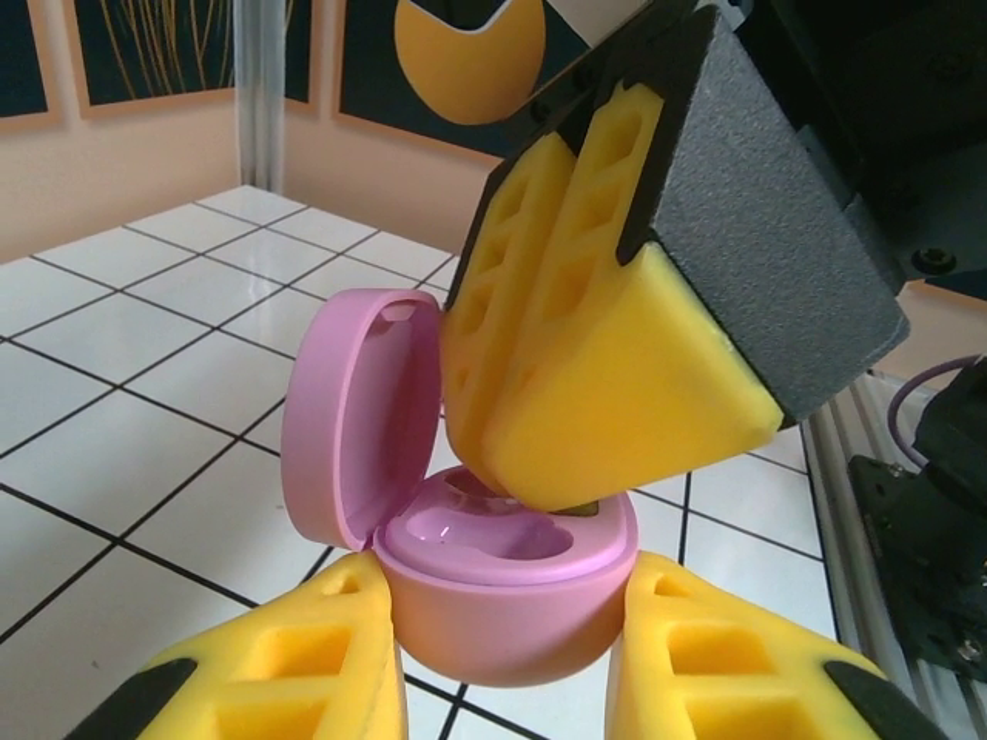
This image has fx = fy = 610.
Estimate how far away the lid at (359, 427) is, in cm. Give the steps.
Physical size ≈ 3.8 cm
Edge pixels: (345, 547), (377, 290)
Size in the image = √((377 - 345)² + (547 - 290)²) = 259 px
Depth = focal length × physical size / size in the image = 610 × 3.8 / 259 = 8.9 cm
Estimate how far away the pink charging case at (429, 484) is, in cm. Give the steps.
Physical size ≈ 5.7 cm
Edge pixels: (299, 352), (598, 655)
Size in the image = √((598 - 299)² + (655 - 352)²) = 426 px
Depth = focal length × physical size / size in the image = 610 × 5.7 / 426 = 8.2 cm
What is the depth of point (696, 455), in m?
0.085
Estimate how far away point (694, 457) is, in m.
0.085
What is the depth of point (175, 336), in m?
0.485
